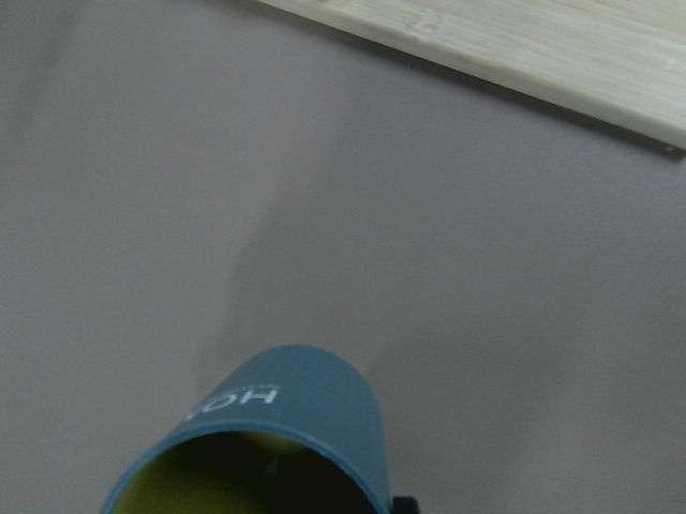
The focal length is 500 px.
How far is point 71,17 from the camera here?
0.318m

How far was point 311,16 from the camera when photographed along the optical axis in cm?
27.8

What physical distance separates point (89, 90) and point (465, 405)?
11.48 inches

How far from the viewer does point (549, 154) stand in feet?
0.828

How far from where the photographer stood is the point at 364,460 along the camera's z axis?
0.132 m

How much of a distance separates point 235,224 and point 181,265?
4.0cm

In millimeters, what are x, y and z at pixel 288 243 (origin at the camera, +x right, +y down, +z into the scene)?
(-31, -7, 276)

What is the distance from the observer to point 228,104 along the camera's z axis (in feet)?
0.953

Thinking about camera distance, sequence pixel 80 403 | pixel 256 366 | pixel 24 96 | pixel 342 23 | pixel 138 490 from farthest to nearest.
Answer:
pixel 24 96, pixel 80 403, pixel 342 23, pixel 256 366, pixel 138 490

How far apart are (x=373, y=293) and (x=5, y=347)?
23.2cm

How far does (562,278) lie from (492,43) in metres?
0.122

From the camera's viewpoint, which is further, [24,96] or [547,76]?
[24,96]

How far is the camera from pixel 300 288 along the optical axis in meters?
0.273

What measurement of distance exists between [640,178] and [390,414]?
0.564 feet

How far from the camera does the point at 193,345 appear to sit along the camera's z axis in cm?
28.2

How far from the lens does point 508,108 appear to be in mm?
258

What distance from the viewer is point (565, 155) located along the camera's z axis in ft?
0.822

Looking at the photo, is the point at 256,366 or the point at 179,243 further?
the point at 179,243

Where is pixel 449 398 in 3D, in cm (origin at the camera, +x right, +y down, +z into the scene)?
(5.4, 7.3, 25.3)

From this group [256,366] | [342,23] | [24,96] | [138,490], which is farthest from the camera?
[24,96]

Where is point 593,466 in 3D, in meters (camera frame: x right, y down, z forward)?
(0.119, 0.101, 0.237)

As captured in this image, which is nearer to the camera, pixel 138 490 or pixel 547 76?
pixel 138 490

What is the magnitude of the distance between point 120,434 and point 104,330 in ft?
0.199
